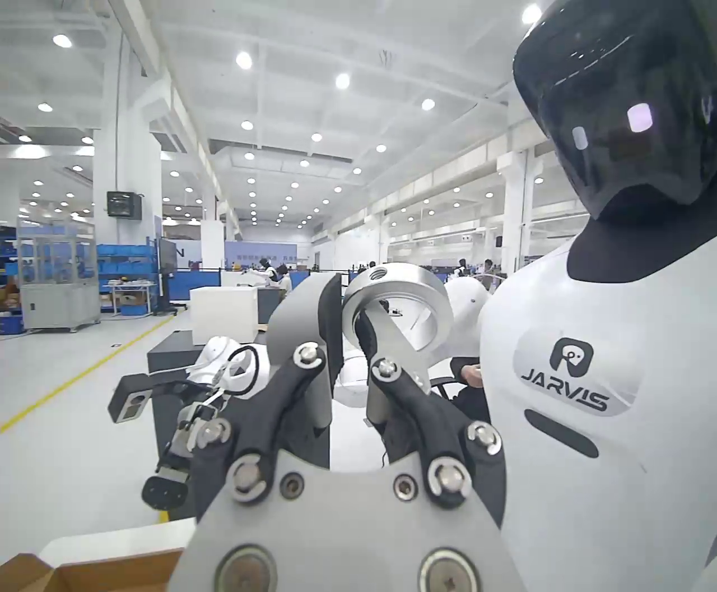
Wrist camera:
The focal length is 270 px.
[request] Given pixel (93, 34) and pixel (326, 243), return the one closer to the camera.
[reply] pixel (93, 34)
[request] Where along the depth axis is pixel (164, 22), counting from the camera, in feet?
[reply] 11.9 feet
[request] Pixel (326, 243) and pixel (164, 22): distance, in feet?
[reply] 17.4 feet
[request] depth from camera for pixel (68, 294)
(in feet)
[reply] 14.7 feet
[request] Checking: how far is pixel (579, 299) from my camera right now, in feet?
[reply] 0.8 feet
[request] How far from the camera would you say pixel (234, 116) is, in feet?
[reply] 18.8 feet
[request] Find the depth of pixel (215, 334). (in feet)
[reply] 3.8 feet
